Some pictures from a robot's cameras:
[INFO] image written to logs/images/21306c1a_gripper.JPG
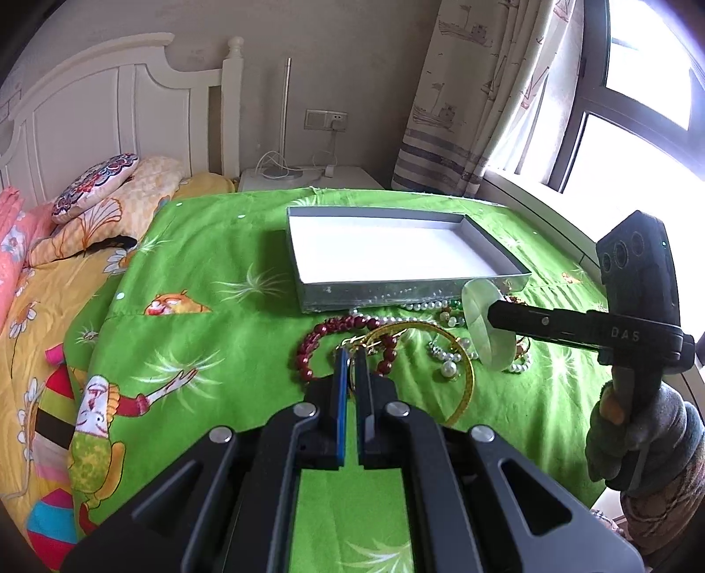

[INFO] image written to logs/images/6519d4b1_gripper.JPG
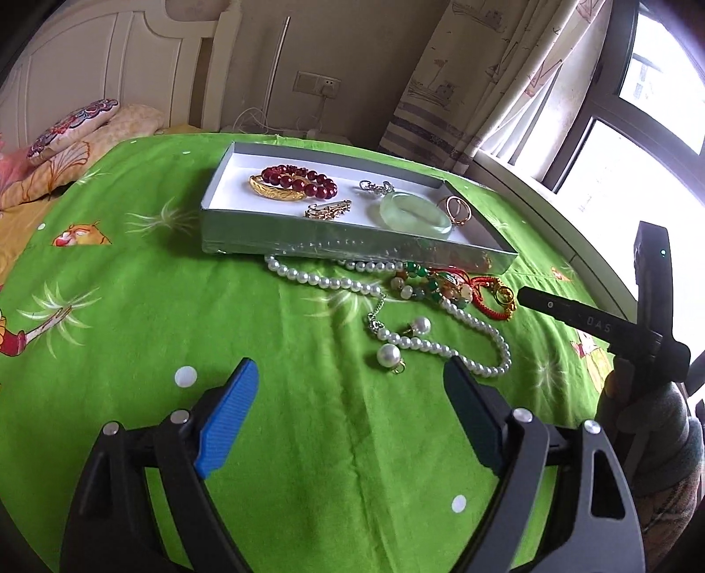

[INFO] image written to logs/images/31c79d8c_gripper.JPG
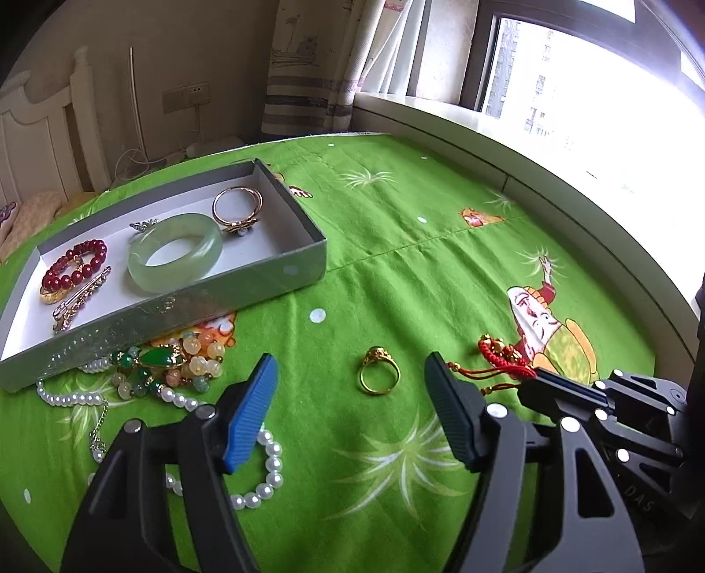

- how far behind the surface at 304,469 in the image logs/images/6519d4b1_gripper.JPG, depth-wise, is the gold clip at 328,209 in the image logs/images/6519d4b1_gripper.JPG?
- 13.4 cm.
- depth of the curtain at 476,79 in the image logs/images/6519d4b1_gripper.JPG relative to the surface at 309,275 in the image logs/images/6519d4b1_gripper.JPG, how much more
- 40.0 cm.
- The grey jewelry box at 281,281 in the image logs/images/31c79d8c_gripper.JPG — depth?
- 15.8 cm.
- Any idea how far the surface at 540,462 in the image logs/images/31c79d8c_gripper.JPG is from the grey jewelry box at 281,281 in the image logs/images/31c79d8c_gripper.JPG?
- 15.6 cm.
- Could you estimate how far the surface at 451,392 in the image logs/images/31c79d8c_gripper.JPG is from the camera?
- 9.0 cm.
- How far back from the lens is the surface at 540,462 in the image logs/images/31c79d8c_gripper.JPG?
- 5.9 cm.
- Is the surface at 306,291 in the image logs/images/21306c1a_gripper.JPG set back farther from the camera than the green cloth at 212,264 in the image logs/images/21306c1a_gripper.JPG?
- Nope.
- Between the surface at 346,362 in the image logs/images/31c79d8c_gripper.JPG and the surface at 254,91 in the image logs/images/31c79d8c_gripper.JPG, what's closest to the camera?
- The surface at 346,362 in the image logs/images/31c79d8c_gripper.JPG.
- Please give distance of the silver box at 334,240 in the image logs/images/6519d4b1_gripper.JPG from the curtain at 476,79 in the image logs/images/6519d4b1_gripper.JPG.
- 83.1 cm.
